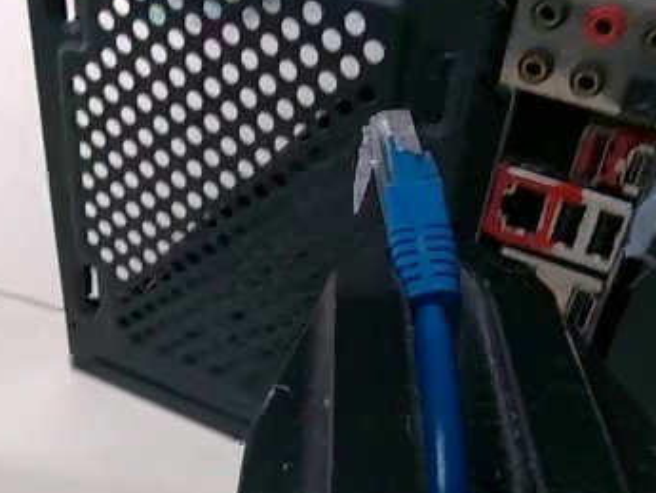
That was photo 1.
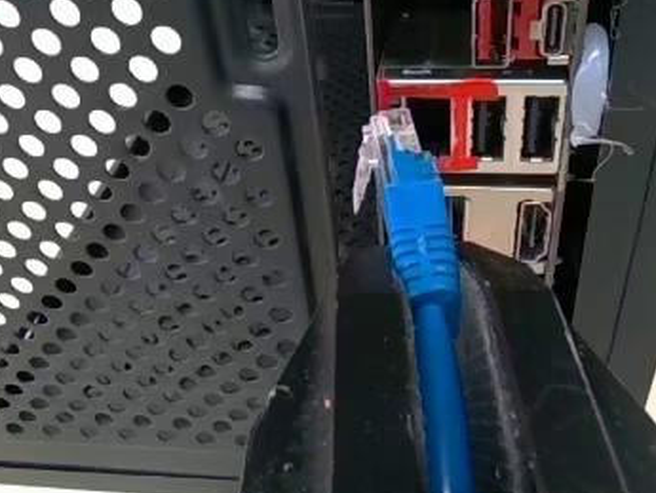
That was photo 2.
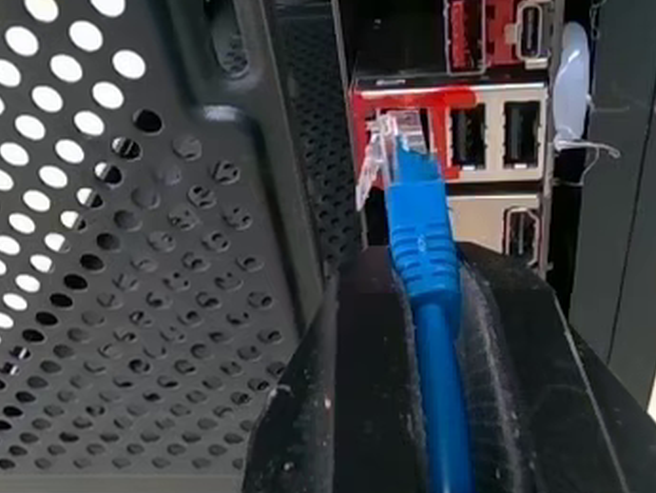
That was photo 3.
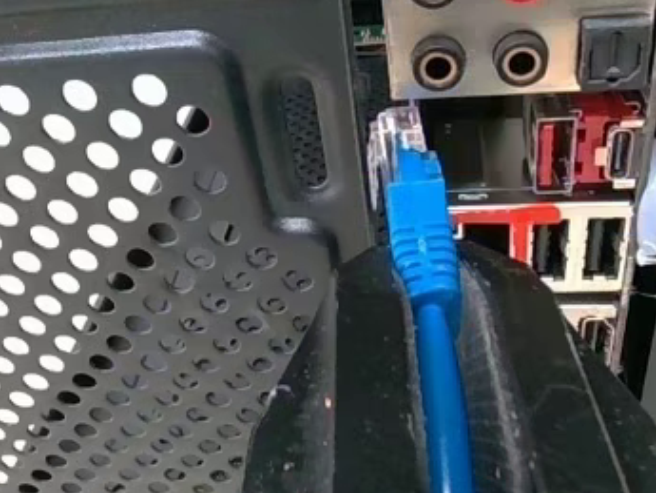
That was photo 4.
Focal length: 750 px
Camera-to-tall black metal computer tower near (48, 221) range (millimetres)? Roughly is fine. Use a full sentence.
The tall black metal computer tower near (48, 221) is at a depth of 126 mm.
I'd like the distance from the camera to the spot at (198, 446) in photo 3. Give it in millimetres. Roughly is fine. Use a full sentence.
The depth at the spot at (198, 446) in photo 3 is 189 mm.
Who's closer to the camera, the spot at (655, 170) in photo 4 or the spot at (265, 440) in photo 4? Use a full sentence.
Between the spot at (655, 170) in photo 4 and the spot at (265, 440) in photo 4, the one closer to the camera is the spot at (265, 440) in photo 4.
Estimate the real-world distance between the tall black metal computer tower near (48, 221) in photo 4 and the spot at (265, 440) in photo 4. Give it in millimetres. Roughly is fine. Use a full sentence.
A string stretched from the tall black metal computer tower near (48, 221) in photo 4 to the spot at (265, 440) in photo 4 would measure 76 mm.
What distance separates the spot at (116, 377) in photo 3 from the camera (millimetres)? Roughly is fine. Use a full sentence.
The distance between the lens and the spot at (116, 377) in photo 3 is 174 mm.
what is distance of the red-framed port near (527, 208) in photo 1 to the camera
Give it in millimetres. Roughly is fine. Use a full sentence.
The camera is separated from the red-framed port near (527, 208) in photo 1 by 180 mm.
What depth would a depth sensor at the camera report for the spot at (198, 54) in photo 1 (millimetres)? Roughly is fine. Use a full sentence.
The spot at (198, 54) in photo 1 appears at a camera distance of 188 mm.
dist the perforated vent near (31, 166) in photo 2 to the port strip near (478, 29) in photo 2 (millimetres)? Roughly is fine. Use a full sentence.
The distance of the perforated vent near (31, 166) in photo 2 from the port strip near (478, 29) in photo 2 is about 87 mm.
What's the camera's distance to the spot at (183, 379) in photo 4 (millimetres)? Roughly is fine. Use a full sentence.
The camera sees the spot at (183, 379) in photo 4 at a depth of 151 mm.
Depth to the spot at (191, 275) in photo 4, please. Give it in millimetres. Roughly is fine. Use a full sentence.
Looking through the camera, the spot at (191, 275) in photo 4 is about 131 mm away.
